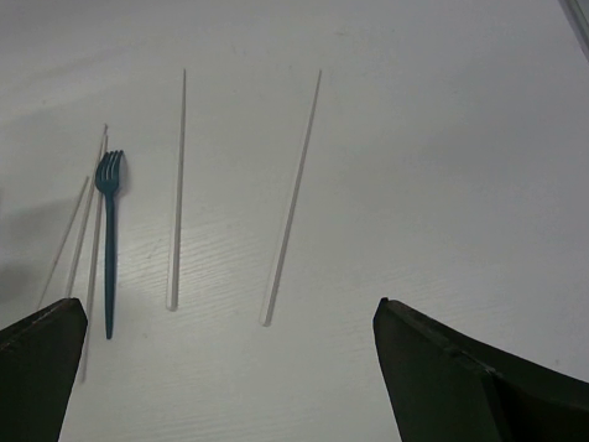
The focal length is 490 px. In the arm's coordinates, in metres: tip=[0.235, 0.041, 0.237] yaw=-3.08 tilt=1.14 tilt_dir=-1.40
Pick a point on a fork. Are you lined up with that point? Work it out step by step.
Fork: at (108, 175)
Where the gripper would land if it went straight down: (299, 351)
Error right in the picture ~ -0.167 m
Error up in the picture ~ 0.160 m
Picture right, in the arm's axes = (cos(yaw), sin(yaw)) = (cos(-3.08), sin(-3.08)) = (-0.998, -0.062)
Picture up, in the arm's axes = (-sin(yaw), cos(yaw)) = (0.062, -0.998)
Move = error right * picture right + error up * picture up = -0.167 * (-0.998, -0.062) + 0.160 * (0.062, -0.998) = (0.177, -0.149) m
Target = tip + move = (0.235, 0.041) + (0.177, -0.149) = (0.412, -0.108) m
Distance to move = sqrt(0.177**2 + (-0.149)**2) = 0.231 m
Lined up (within 0.02 m)? 0.231 >= 0.02, so no
